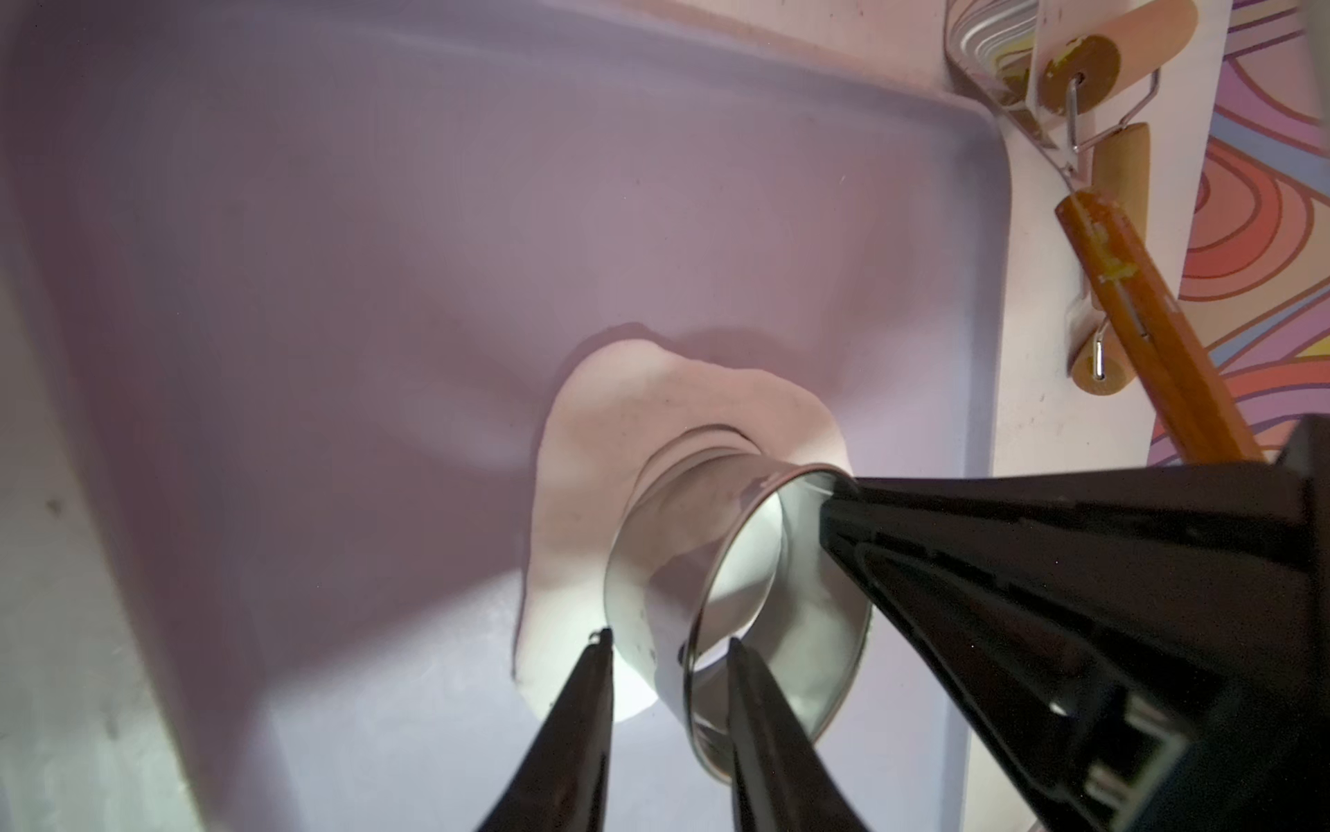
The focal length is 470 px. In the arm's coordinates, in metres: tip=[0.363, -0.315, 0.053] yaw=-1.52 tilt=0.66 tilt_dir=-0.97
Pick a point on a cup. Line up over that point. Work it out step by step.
Cup: at (648, 562)
Spot straight below the gripper: (604, 606)
Gap right in the picture ≈ 0.008 m
Gap up in the picture ≈ 0.013 m
Picture right, in the arm's axes = (cos(yaw), sin(yaw)) = (cos(-1.52), sin(-1.52)) = (0.051, -0.999)
Picture up, in the arm's axes = (-sin(yaw), cos(yaw)) = (0.999, 0.051)
Move = gap right * picture right + gap up * picture up = 0.008 * (0.051, -0.999) + 0.013 * (0.999, 0.051) = (0.013, -0.007) m
Goal = tip + move = (0.363, -0.315) + (0.013, -0.007) = (0.376, -0.322) m
Distance to move = sqrt(0.013^2 + (-0.007)^2) = 0.015 m
Lined up already (within 0.02 m)? 0.015 < 0.02, so yes
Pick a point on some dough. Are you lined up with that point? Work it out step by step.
Dough: at (648, 411)
Spot straight below the gripper: (604, 606)
Gap right in the picture ≈ 0.016 m
Gap up in the picture ≈ 0.045 m
Picture right, in the arm's axes = (cos(yaw), sin(yaw)) = (cos(-1.52), sin(-1.52)) = (0.051, -0.999)
Picture up, in the arm's axes = (-sin(yaw), cos(yaw)) = (0.999, 0.051)
Move = gap right * picture right + gap up * picture up = 0.016 * (0.051, -0.999) + 0.045 * (0.999, 0.051) = (0.046, -0.014) m
Goal = tip + move = (0.363, -0.315) + (0.046, -0.014) = (0.409, -0.329) m
Distance to move = sqrt(0.046^2 + (-0.014)^2) = 0.048 m
Lined up (within 0.02 m)? 0.048 >= 0.02, so no
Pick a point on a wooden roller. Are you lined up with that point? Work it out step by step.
Wooden roller: at (1079, 64)
Spot straight below the gripper: (604, 606)
Gap right in the picture ≈ 0.227 m
Gap up in the picture ≈ 0.176 m
Picture right, in the arm's axes = (cos(yaw), sin(yaw)) = (cos(-1.52), sin(-1.52)) = (0.051, -0.999)
Picture up, in the arm's axes = (-sin(yaw), cos(yaw)) = (0.999, 0.051)
Move = gap right * picture right + gap up * picture up = 0.227 * (0.051, -0.999) + 0.176 * (0.999, 0.051) = (0.187, -0.218) m
Goal = tip + move = (0.363, -0.315) + (0.187, -0.218) = (0.550, -0.533) m
Distance to move = sqrt(0.187^2 + (-0.218)^2) = 0.287 m
Lined up (within 0.02 m)? 0.287 >= 0.02, so no
